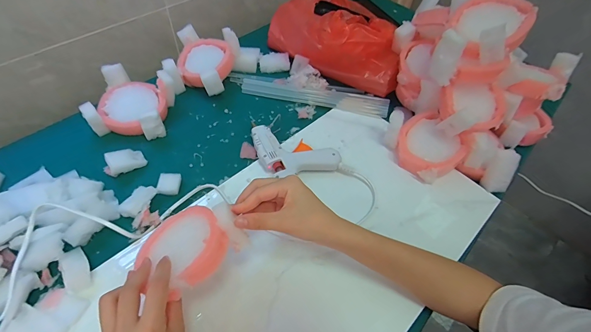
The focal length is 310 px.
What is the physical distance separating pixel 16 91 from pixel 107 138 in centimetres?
22.5

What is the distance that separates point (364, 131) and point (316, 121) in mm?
84

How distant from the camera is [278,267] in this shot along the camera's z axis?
376mm

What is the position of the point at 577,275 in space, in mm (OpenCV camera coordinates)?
(1104, 431, 1199)

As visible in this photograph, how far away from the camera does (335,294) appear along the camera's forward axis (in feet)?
1.199

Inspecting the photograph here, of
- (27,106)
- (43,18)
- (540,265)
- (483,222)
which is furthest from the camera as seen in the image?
(540,265)

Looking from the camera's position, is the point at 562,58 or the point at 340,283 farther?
the point at 562,58

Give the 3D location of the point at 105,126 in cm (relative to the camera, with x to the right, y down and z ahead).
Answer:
(-30.0, -6.2, 48.2)

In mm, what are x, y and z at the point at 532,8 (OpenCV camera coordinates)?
(307, -204, 397)

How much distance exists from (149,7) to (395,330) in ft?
2.337

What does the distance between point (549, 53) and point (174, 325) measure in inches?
56.18

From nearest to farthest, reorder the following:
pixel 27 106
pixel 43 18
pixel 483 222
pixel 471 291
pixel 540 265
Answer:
pixel 471 291, pixel 483 222, pixel 43 18, pixel 27 106, pixel 540 265

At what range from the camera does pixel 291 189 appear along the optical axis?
316 millimetres

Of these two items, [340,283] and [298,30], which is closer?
[340,283]

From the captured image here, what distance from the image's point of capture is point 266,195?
319 mm

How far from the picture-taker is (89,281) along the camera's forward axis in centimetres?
34.3

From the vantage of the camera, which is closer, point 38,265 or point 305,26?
point 38,265

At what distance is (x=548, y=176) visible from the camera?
3.940 feet

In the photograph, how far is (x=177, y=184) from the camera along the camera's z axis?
438mm

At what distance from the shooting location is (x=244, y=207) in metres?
0.322

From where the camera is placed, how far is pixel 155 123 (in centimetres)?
47.3

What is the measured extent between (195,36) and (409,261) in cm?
53.3

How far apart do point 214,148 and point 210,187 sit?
83 millimetres
